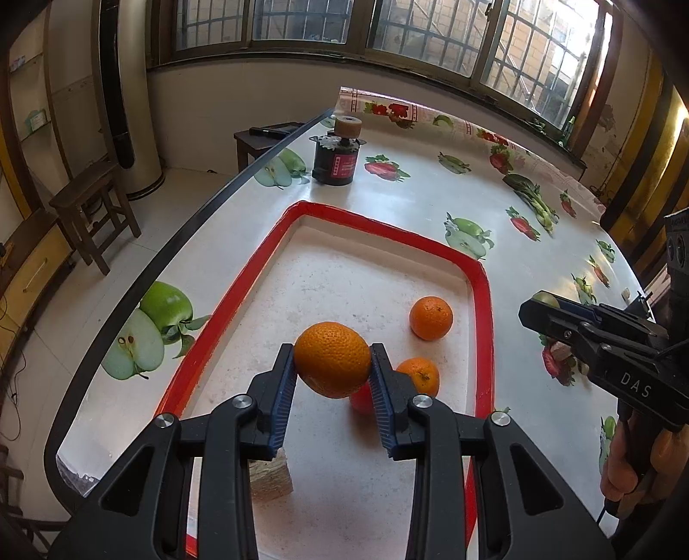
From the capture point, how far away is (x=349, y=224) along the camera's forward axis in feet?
0.862

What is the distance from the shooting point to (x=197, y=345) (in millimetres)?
153

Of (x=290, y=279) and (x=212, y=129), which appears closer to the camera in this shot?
(x=290, y=279)

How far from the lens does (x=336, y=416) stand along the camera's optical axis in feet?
0.539

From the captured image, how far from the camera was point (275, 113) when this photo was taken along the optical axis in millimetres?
1266

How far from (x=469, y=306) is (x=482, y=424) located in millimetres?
200

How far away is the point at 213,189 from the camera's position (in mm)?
1560

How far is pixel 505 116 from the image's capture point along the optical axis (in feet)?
3.002

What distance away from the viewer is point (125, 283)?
103.3 cm

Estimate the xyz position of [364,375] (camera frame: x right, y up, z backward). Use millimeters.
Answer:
(14, -38, -103)

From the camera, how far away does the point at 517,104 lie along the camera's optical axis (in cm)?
88.2

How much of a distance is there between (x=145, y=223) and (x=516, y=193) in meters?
1.760

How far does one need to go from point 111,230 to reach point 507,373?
6.066 ft

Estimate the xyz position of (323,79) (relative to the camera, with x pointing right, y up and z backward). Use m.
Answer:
(-0.040, 1.037, -1.061)

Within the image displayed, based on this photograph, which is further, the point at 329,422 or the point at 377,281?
the point at 377,281

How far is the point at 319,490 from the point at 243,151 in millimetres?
1292

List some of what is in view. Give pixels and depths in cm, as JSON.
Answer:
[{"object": "red fruit", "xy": [361, 402], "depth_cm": 15.2}, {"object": "red-rimmed tray", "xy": [482, 302], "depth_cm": 22.2}, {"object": "cork block", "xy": [269, 478], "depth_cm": 10.7}]

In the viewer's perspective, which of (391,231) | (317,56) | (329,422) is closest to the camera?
(329,422)
